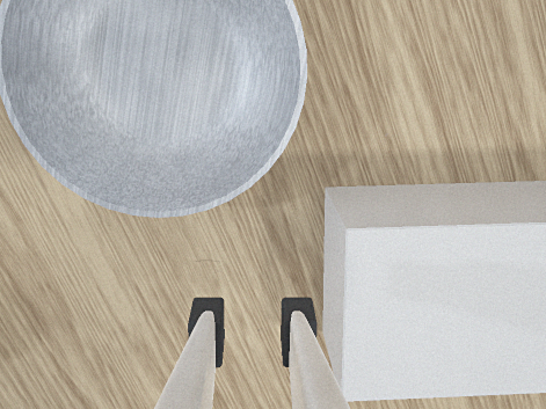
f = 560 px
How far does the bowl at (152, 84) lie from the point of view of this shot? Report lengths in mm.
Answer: Roughly 271 mm
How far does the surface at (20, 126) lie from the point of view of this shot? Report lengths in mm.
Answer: Roughly 246 mm
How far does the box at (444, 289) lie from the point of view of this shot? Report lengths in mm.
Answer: Roughly 249 mm
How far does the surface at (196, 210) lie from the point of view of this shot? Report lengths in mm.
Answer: Roughly 263 mm
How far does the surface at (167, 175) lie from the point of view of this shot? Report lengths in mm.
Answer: Roughly 275 mm
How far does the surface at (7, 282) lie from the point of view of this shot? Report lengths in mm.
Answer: Roughly 304 mm
